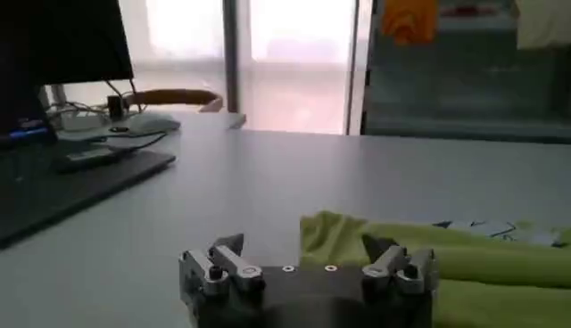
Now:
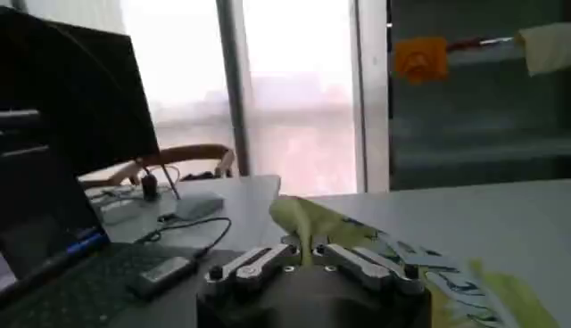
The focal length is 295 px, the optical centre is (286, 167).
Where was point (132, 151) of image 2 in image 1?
[105, 72]
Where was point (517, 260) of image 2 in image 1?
[401, 183]
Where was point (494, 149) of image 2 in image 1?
[471, 122]
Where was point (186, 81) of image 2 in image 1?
[184, 23]
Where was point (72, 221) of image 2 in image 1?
[18, 110]
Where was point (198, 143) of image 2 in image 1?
[191, 89]
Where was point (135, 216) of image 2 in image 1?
[94, 127]
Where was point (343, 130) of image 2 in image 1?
[335, 92]
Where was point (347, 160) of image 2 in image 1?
[335, 123]
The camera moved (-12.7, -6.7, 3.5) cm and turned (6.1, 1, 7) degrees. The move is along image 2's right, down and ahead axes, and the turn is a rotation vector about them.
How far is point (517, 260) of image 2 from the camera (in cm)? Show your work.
In image 1: (401, 183)
Lens distortion: small
Without the rotation = (401, 183) rotated by (-6.1, -1, -7) degrees = (399, 201)
Parallax in x = 399 - 517 = -118 px
Pixels from centre = 399 - 286 = 113 px
Depth = (focal length * move right - pixels from centre * move ahead) / parallax = (295 * (-12.7) - 113 * 3.5) / (-118) = (-3746.5 - 395.5) / (-118) = -4142 / (-118) = 35.1 cm
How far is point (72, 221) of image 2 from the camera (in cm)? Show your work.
In image 1: (18, 110)
Lens distortion: small
Without the rotation = (18, 110) rotated by (-6.1, -1, -7) degrees = (8, 175)
Parallax in x = 8 - 72 = -64 px
Pixels from centre = 8 - 286 = -278 px
Depth = (focal length * move right - pixels from centre * move ahead) / parallax = (295 * (-12.7) - (-278) * 3.5) / (-64) = (-3746.5 - (-973)) / (-64) = -2773.5 / (-64) = 43.3 cm
